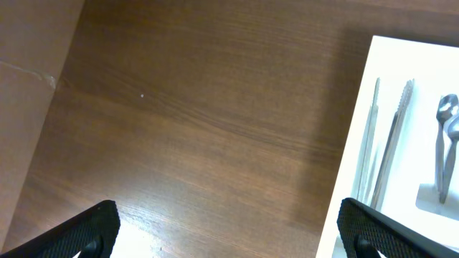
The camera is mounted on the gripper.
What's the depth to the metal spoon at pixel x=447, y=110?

approximately 329 millimetres

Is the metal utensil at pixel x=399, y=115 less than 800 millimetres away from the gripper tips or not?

yes

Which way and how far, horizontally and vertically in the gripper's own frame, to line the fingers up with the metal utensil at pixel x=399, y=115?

right 255 millimetres; down 62 millimetres

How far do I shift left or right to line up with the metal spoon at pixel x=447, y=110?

right 310 millimetres

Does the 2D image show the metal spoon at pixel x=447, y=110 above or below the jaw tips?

above

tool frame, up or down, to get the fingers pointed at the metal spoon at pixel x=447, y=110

down

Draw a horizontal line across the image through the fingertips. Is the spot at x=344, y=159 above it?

yes

